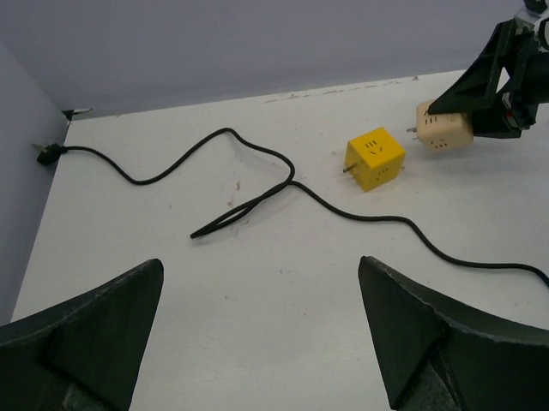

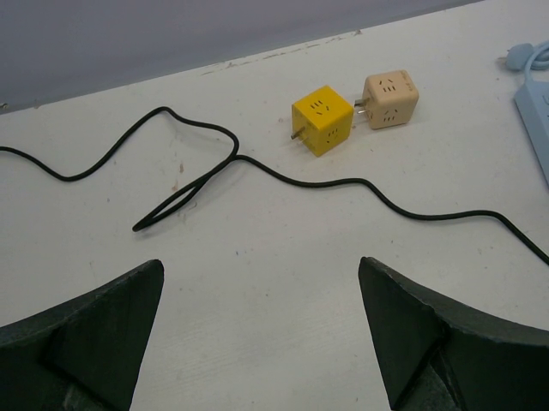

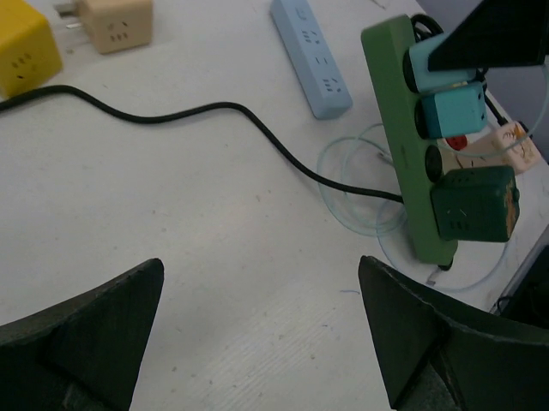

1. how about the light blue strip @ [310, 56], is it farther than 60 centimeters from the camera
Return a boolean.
False
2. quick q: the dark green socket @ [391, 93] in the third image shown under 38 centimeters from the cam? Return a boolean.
True
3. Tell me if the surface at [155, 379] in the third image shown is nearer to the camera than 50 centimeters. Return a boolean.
True
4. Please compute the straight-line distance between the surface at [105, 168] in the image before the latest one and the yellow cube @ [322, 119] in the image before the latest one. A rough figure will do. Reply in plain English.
Estimated: 32 centimeters.
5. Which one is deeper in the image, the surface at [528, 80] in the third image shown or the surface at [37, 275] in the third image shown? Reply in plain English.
The surface at [528, 80] in the third image shown lies farther out.
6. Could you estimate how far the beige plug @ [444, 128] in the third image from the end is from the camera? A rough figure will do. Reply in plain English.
43 centimeters or so.
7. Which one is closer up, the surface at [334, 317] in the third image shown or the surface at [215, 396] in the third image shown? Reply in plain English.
The closer one is the surface at [215, 396] in the third image shown.
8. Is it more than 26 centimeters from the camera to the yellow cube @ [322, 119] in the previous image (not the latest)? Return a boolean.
True
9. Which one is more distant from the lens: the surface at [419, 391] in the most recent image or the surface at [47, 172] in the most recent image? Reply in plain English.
That would be the surface at [47, 172] in the most recent image.
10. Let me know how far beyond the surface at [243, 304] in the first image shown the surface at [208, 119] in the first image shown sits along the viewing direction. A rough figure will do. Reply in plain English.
Looks like 18 centimeters.
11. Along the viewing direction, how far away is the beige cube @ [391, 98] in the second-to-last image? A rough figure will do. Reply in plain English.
Looks like 44 centimeters.
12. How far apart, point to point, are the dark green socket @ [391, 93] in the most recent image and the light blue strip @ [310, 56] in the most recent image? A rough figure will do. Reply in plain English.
~14 centimeters
